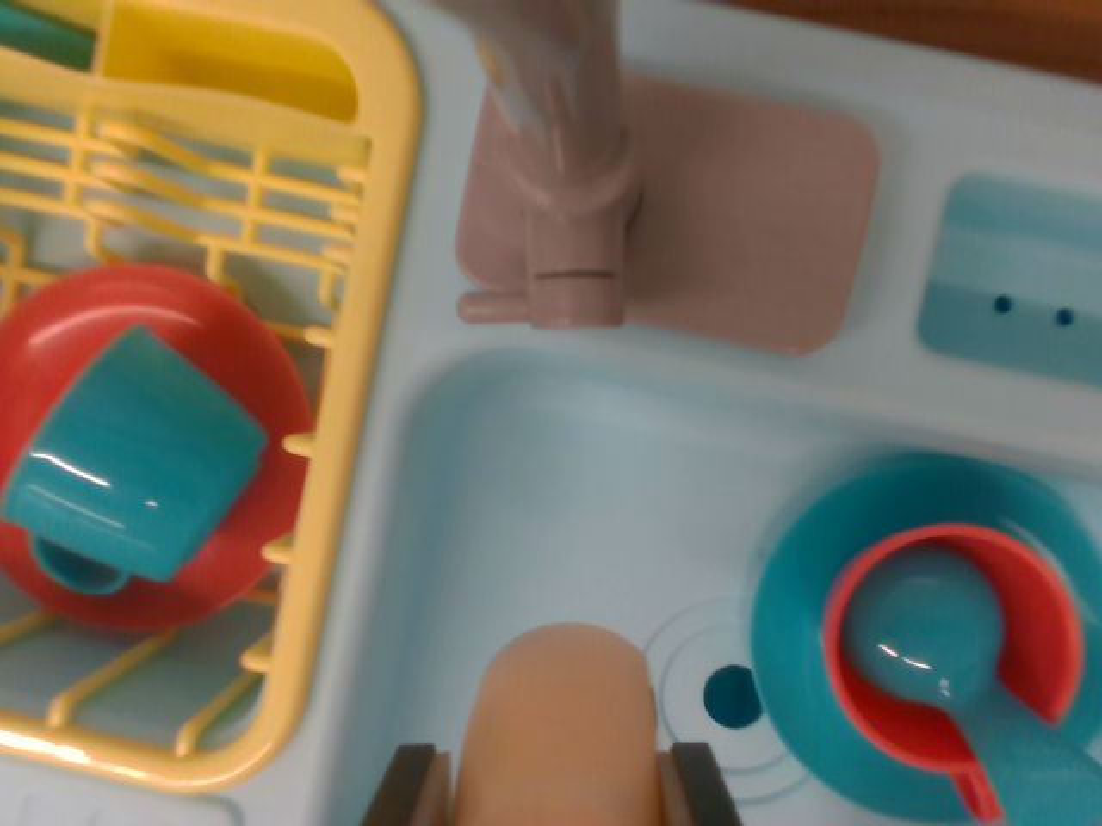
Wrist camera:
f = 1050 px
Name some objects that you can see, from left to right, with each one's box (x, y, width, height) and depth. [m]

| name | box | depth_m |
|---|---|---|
| red plate | [0, 265, 313, 365] | 0.285 |
| yellow dish rack | [0, 0, 420, 792] | 0.260 |
| light blue toy sink | [0, 0, 1102, 826] | 0.299 |
| teal cup | [2, 327, 265, 268] | 0.245 |
| toy faucet | [432, 0, 209, 327] | 0.160 |
| teal bowl | [751, 456, 351, 365] | 0.283 |
| red cup | [823, 523, 262, 300] | 0.258 |
| teal spoon | [842, 546, 260, 280] | 0.263 |

